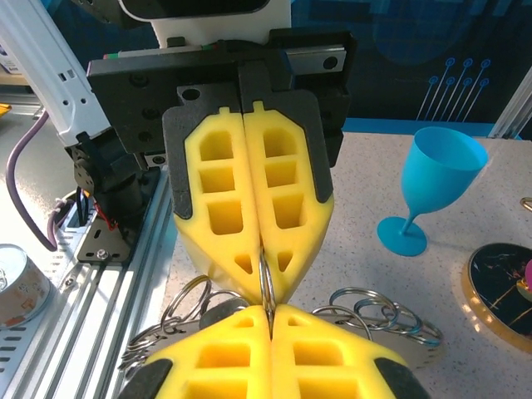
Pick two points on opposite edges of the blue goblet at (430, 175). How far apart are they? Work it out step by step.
True span ≈ 18.3 cm
Opposite edges: (383, 243), (461, 133)
Span in pixels = √((461 - 383)² + (243 - 133)²) = 135 px
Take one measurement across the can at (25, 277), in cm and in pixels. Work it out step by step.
True span ≈ 8.2 cm
Opposite edges: (25, 253), (25, 322)
Span in pixels = 322 - 253 = 69 px
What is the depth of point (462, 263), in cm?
46.6
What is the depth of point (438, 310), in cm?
41.3
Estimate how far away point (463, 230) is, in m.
0.509
